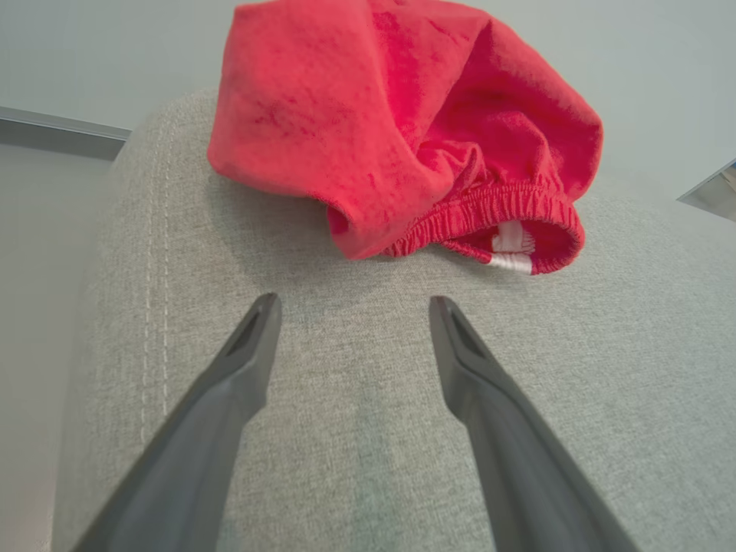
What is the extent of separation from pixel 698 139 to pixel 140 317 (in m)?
1.042

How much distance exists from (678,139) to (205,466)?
3.327 ft

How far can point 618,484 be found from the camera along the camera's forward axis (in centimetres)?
15.1

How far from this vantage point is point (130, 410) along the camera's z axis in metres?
0.126

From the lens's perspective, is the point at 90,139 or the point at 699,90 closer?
the point at 90,139

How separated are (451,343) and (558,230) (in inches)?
4.18

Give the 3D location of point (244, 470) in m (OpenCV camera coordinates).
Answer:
(-0.038, 0.061, 0.114)

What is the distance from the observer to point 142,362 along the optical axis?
13.4 centimetres

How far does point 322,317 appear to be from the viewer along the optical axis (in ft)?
0.484

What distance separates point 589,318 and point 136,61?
53.5 centimetres

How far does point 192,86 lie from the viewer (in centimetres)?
46.8

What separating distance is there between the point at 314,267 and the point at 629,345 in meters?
0.174

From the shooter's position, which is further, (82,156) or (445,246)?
(82,156)

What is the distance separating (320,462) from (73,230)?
52.4 cm

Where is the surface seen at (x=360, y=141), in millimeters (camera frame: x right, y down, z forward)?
(-2, -37, 104)

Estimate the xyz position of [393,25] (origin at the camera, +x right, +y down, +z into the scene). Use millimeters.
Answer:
(9, -89, 133)

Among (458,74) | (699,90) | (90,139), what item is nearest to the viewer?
(458,74)

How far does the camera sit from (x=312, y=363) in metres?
0.136

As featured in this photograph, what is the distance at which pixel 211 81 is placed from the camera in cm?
46.9

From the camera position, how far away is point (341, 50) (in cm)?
10.8

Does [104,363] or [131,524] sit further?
[104,363]

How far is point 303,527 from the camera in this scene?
10.9 cm

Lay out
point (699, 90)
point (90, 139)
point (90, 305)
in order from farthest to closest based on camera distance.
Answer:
point (699, 90)
point (90, 139)
point (90, 305)
